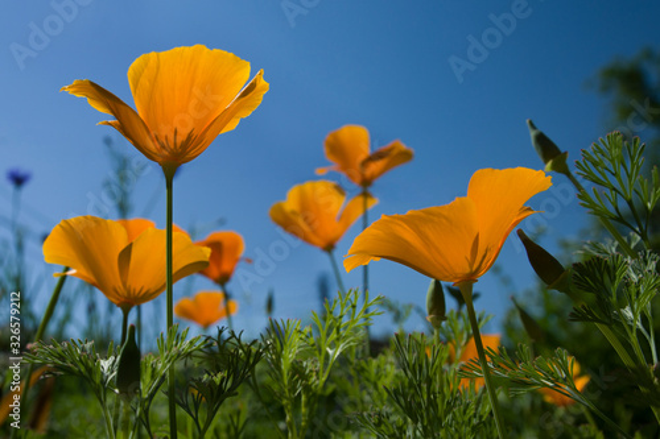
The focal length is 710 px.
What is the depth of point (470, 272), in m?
0.220
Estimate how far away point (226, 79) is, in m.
0.234
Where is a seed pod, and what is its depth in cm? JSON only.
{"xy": [128, 367], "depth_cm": 20.9}
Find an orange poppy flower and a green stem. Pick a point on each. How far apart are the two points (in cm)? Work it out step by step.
Orange poppy flower: pixel (178, 100), depth ≈ 23.2 cm
Green stem: pixel (41, 334), depth ≈ 27.1 cm
Gap across the image ≈ 10.2 cm
Depth gap = 27.1 − 23.2 = 3.9 cm
Straight-line distance = √(gap across the image² + depth gap²) = √(10.2² + 3.9²) = 10.9 cm
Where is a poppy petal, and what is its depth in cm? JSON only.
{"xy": [423, 241], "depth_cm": 21.9}
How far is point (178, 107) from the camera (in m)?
0.232
